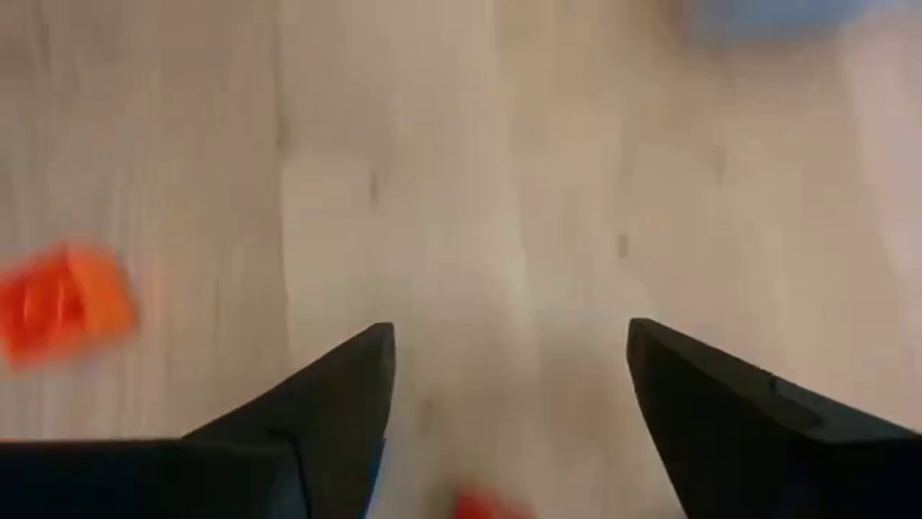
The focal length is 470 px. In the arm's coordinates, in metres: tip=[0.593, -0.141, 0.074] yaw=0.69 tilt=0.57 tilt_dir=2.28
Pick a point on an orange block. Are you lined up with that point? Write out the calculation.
Orange block: at (65, 302)
Where the gripper would land: (493, 349)
Offset right in the picture ≈ -0.148 m
Offset up in the picture ≈ 0.014 m
Picture right, in the arm's axes = (cos(yaw), sin(yaw)) = (cos(0.69), sin(0.69)) = (0.771, 0.637)
Picture up, in the arm's axes = (-sin(yaw), cos(yaw)) = (-0.637, 0.771)
Move = offset right * picture right + offset up * picture up = -0.148 * (0.771, 0.637) + 0.014 * (-0.637, 0.771) = (-0.123, -0.083) m
Target = tip + move = (0.593, -0.141) + (-0.123, -0.083) = (0.470, -0.224) m
Length of the move = sqrt((-0.123)^2 + (-0.083)^2) = 0.148 m
Lined up (within 0.02 m)? 0.148 >= 0.02, so no
